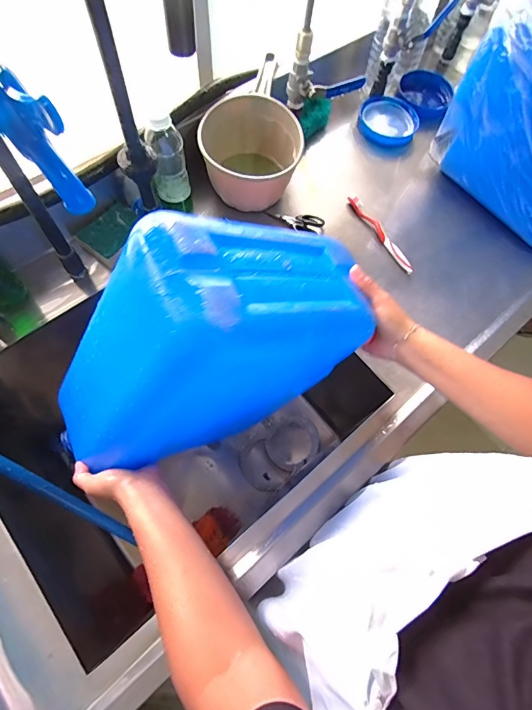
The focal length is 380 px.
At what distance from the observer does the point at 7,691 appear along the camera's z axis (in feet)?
1.375

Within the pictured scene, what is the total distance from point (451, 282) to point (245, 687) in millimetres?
638

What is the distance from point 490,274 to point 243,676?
69.0 centimetres

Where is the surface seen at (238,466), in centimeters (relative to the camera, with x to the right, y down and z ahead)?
(-6.2, 25.3, 86.7)

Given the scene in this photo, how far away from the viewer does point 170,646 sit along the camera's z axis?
0.357 meters

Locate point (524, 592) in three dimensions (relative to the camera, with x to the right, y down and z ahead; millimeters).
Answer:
(134, 123, 197)

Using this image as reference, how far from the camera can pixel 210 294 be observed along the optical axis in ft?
1.058

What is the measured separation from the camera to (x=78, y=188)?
10.28 inches

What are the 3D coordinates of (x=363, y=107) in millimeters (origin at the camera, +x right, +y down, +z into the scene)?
(204, -515, 793)

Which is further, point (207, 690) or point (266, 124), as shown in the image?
point (266, 124)

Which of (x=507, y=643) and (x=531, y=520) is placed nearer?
(x=507, y=643)

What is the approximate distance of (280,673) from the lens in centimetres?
33.0

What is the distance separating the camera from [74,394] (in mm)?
485

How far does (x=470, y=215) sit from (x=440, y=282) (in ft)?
0.521

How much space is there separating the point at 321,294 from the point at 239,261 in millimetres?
107

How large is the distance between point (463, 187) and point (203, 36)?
0.532 meters

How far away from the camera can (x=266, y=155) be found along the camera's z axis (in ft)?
2.322

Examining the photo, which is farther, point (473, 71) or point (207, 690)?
point (473, 71)

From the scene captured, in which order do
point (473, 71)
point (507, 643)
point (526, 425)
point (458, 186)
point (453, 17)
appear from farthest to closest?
1. point (453, 17)
2. point (458, 186)
3. point (473, 71)
4. point (526, 425)
5. point (507, 643)

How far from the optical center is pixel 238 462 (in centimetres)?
86.7

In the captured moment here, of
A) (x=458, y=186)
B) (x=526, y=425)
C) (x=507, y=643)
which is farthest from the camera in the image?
(x=458, y=186)

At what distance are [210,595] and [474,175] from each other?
0.773m

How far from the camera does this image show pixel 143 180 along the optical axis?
0.562 metres
